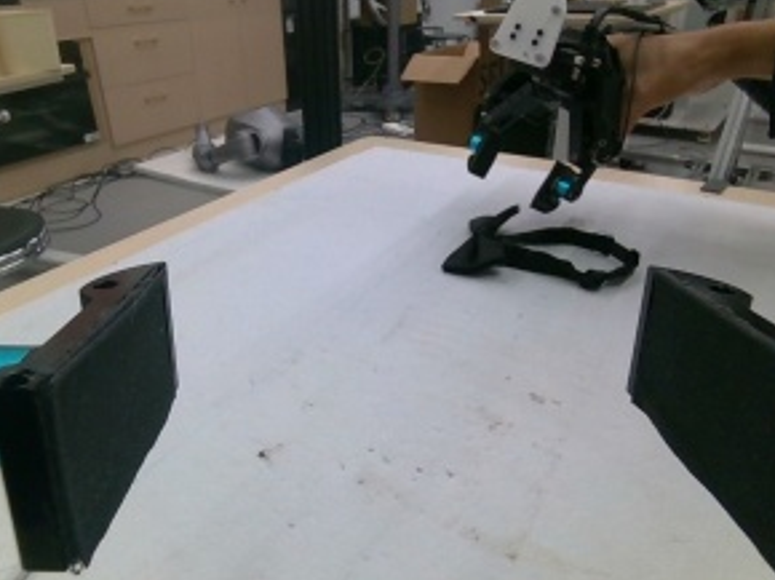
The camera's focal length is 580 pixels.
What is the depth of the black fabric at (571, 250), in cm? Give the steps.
Real span: about 12.2 cm
Endpoints: (469, 238), (636, 258)
Span in the image = sqrt((636 - 469)^2 + (258 - 238)^2) = 168 px
Depth = focal length * real span / span in the image = 580 * 12.2 / 168 = 42.1 cm
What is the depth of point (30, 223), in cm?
115.4
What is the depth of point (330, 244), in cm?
49.4
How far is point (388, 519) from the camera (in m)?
0.245
